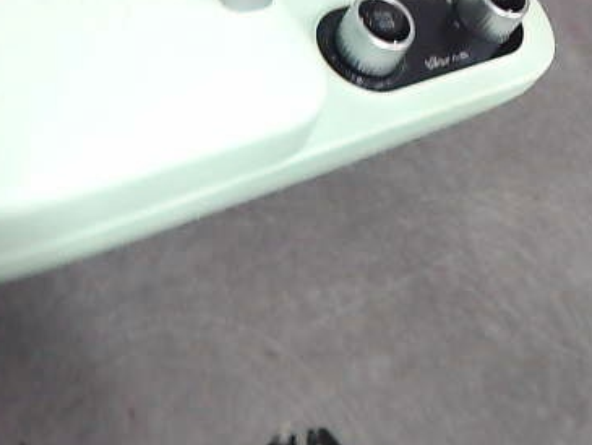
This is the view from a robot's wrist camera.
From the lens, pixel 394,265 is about 38.1cm away.
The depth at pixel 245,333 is 33.4cm.
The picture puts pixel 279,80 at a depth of 30.0cm.
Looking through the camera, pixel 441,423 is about 34.7cm away.
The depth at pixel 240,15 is 30.7cm.
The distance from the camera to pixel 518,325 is 39.0cm.
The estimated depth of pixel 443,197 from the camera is 41.3cm.
